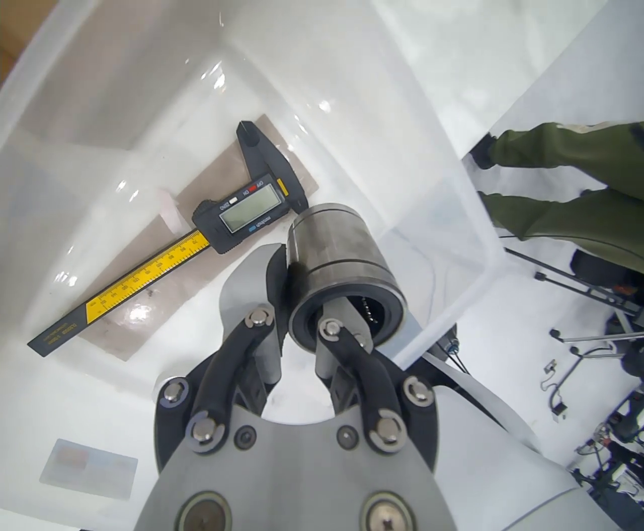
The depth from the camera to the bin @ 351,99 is 16.7 cm.
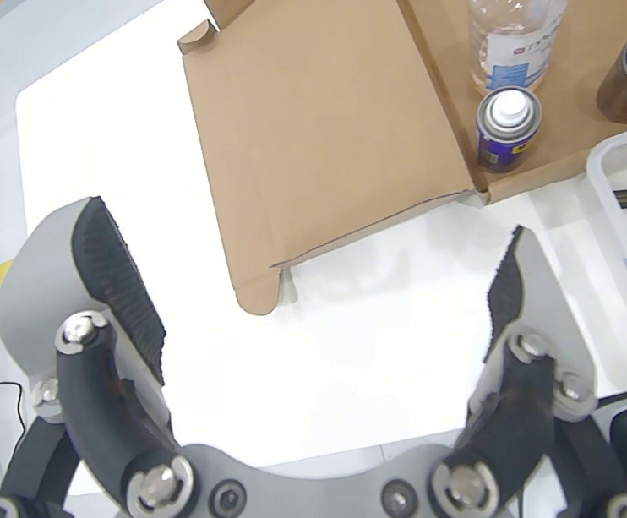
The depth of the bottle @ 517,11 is 23.7 cm.
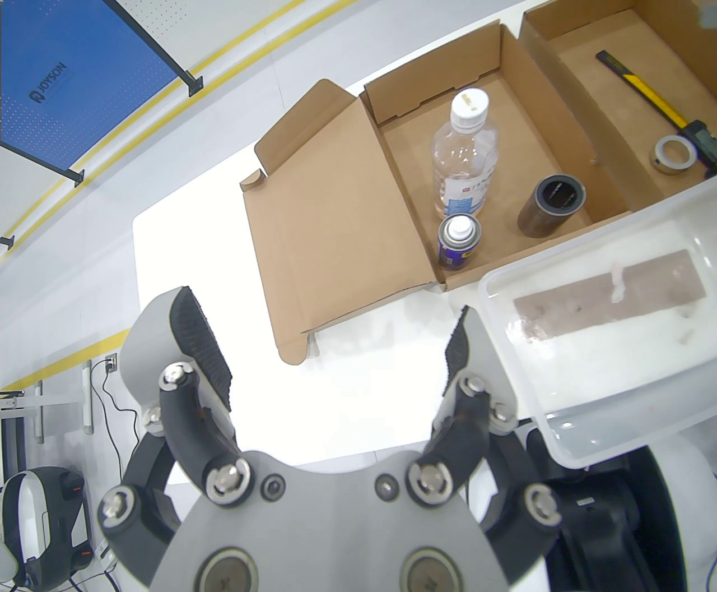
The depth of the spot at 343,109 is 40.5 cm.
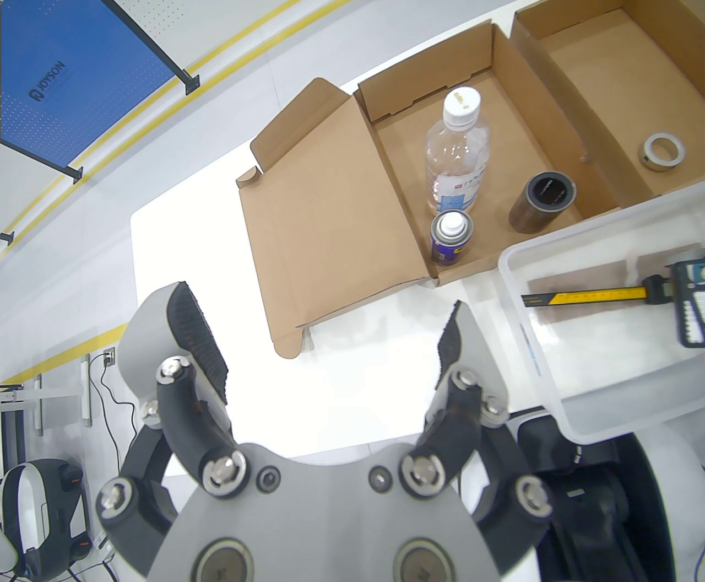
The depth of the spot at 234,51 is 183.1 cm.
